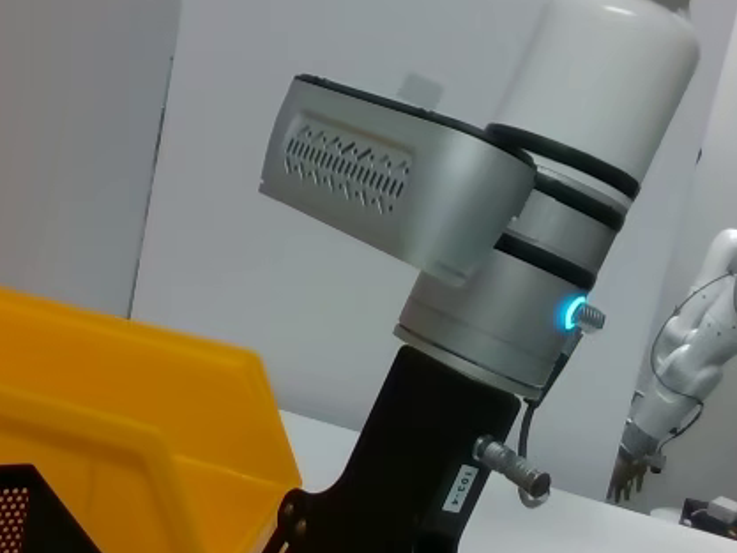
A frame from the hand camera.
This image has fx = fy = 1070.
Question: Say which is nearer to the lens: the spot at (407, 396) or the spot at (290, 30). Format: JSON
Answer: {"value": "spot at (407, 396)"}

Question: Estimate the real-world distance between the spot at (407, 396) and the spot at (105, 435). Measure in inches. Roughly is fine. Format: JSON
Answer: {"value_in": 5}

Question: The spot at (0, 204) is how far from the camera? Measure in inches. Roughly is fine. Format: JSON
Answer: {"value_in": 25}

